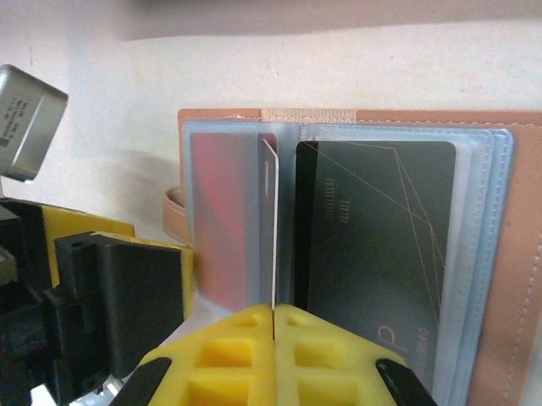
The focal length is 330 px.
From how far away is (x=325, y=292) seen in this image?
12.2cm

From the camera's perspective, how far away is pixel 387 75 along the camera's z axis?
0.108 metres

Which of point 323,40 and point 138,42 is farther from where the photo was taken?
point 138,42

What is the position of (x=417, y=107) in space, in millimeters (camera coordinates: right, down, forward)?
(46, -30, 103)

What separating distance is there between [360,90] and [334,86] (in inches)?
0.41

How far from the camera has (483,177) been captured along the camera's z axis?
0.282ft

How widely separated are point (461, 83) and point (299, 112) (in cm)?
5.7

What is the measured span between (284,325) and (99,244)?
0.090m

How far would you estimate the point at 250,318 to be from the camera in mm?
82

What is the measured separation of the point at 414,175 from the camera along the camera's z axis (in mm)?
96

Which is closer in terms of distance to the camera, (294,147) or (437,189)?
(437,189)

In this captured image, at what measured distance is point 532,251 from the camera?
3.36 inches

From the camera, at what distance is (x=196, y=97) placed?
17.2 centimetres

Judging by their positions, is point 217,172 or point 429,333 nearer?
point 429,333

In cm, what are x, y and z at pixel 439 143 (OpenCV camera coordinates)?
(4.7, -1.6, 9.1)

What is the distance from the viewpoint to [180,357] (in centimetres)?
6.3

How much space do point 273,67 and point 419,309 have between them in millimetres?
106

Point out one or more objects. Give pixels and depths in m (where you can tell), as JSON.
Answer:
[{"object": "half-hidden card holder", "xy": [339, 116], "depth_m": 0.120}, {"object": "edge-on card", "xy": [268, 211]}]
